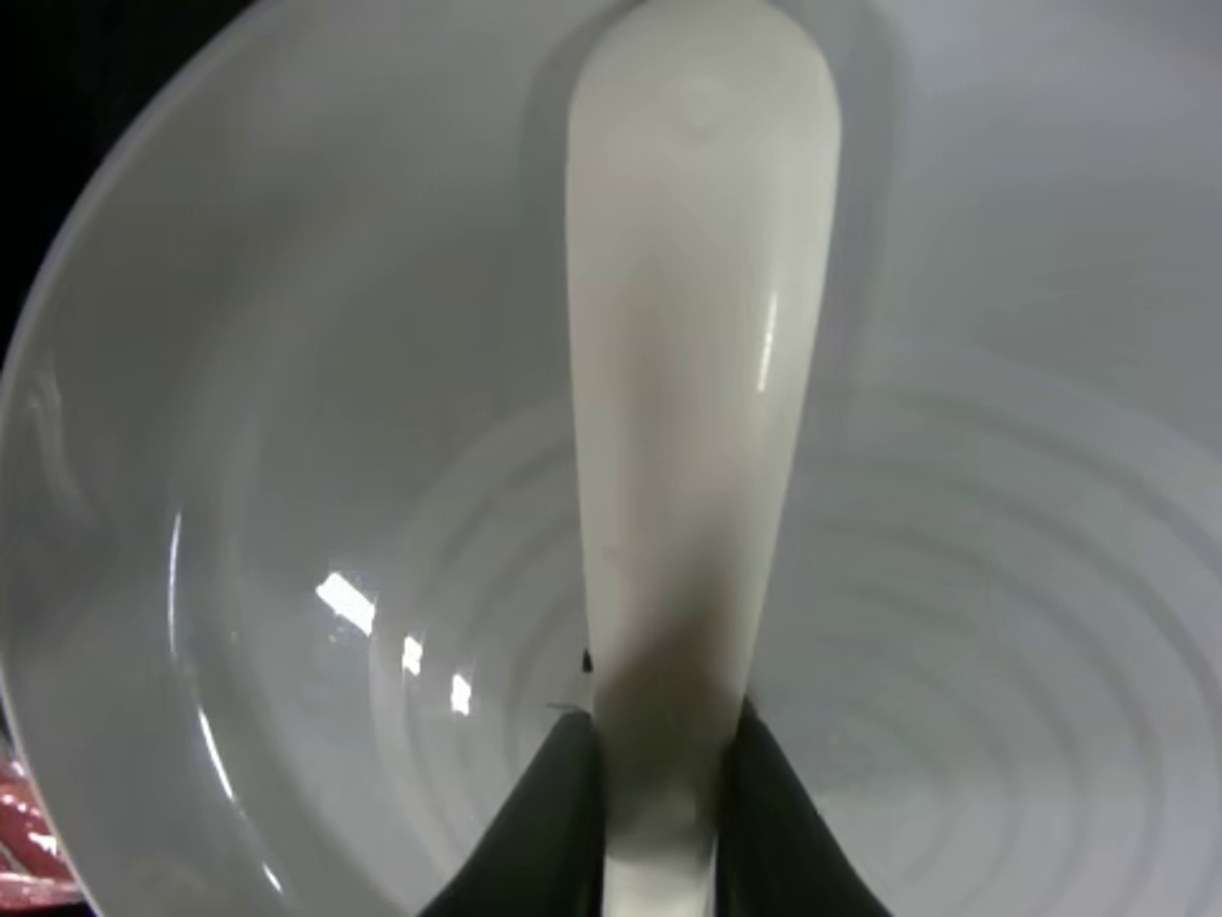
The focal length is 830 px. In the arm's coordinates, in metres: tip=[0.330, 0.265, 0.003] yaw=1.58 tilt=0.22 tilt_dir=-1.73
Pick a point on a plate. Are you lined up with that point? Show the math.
Plate: pixel (1108, 683)
Spot straight below the gripper: (644, 761)
Error right in the picture ≈ 0.046 m
Error up in the picture ≈ 0.017 m
Picture right, in the arm's axes = (cos(yaw), sin(yaw)) = (cos(1.58), sin(1.58)) = (-0.009, 1.000)
Picture up, in the arm's axes = (-sin(yaw), cos(yaw)) = (-1.000, -0.009)
Move = error right * picture right + error up * picture up = 0.046 * (-0.009, 1.000) + 0.017 * (-1.000, -0.009) = (-0.017, 0.046) m
New position = tip + move = (0.330, 0.265) + (-0.017, 0.046) = (0.313, 0.311) m
Length of the move = sqrt((-0.017)^2 + 0.046^2) = 0.049 m
Lined up (within 0.02 m)? 0.049 >= 0.02, so no
